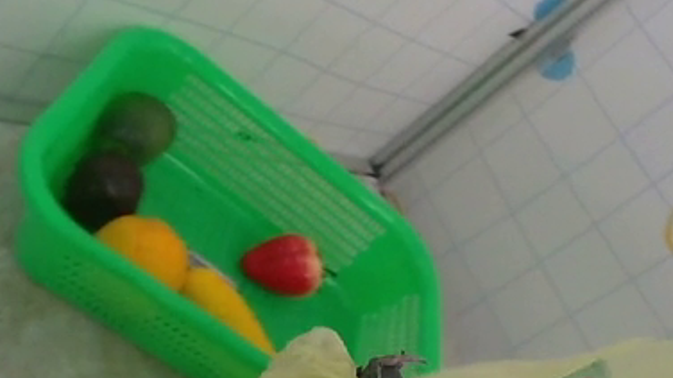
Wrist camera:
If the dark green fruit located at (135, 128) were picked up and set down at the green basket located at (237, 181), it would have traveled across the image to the right.
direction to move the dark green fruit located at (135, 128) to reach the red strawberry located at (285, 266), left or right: right
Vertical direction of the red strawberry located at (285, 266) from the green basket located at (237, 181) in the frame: down
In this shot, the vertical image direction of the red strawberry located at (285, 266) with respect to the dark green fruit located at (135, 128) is down.
